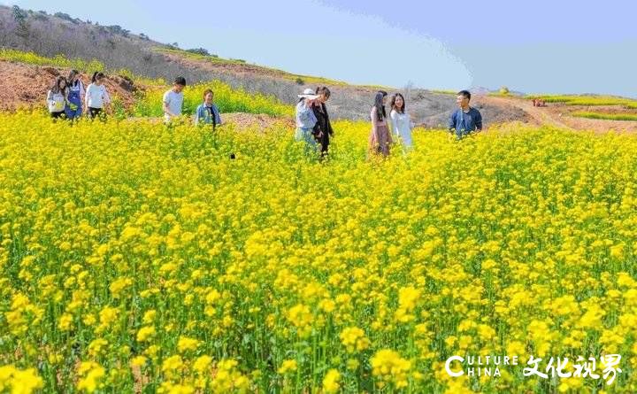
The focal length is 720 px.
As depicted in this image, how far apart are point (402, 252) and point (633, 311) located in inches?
89.5

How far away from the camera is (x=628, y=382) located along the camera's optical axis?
4.48 metres

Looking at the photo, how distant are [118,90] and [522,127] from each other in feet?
51.6

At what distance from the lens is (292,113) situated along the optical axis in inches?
1100

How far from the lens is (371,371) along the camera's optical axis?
5078 mm

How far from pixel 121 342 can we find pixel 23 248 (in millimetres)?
2849

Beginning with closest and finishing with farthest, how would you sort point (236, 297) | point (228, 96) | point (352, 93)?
point (236, 297), point (228, 96), point (352, 93)

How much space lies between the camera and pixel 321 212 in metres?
8.31

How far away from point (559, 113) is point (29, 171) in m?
36.8

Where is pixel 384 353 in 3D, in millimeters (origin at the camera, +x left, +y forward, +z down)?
(-324, 3535, 769)

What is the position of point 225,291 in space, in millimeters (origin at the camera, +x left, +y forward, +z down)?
(675, 5207, 685)

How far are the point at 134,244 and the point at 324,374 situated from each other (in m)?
2.92

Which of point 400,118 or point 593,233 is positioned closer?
point 593,233

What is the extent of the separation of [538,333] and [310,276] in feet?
7.37

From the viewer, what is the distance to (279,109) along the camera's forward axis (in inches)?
1097

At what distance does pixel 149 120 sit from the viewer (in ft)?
58.5

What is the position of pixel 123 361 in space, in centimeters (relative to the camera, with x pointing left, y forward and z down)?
(127, 469, 107)

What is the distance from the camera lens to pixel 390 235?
25.0 ft

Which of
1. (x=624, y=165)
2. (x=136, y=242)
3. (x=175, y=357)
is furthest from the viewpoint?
(x=624, y=165)

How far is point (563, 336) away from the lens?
480cm

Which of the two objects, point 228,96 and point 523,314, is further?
point 228,96

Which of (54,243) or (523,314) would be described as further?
(54,243)

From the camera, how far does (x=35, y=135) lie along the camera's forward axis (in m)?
12.9
